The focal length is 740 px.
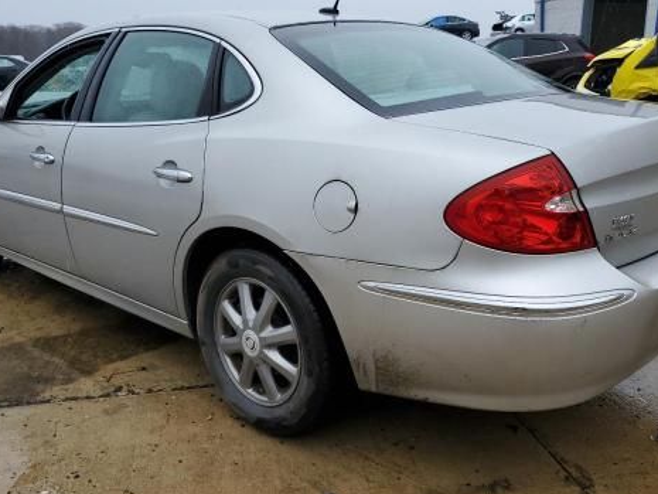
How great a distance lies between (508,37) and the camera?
13.5 metres

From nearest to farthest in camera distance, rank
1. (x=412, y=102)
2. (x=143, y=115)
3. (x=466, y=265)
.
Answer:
1. (x=466, y=265)
2. (x=412, y=102)
3. (x=143, y=115)

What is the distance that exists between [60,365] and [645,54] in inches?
273

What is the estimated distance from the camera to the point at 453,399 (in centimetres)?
220

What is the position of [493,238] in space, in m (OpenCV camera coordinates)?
(0.45, -0.02, 2.01)

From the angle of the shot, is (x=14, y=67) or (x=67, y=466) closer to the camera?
(x=67, y=466)

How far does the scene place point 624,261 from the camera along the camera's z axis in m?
2.18

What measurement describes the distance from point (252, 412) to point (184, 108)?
3.89ft

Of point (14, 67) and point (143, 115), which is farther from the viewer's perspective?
point (14, 67)

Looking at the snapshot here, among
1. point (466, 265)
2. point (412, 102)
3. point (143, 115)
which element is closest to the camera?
point (466, 265)

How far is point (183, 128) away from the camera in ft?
9.06

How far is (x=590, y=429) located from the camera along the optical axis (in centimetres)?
271

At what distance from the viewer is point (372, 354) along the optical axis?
225 centimetres

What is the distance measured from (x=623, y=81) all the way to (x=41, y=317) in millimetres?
6704

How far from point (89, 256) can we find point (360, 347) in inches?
61.1

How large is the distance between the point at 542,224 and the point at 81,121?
2176 mm

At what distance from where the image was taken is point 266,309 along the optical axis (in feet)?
8.34

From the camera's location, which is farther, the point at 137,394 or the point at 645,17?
the point at 645,17

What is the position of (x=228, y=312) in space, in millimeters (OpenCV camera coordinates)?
(-368, 238, 2697)

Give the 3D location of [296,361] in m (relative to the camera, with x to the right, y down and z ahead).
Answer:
(-0.11, 0.40, 2.56)

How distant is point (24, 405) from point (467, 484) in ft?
5.84

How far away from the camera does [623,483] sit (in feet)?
7.84

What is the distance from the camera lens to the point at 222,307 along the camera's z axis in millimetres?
2716
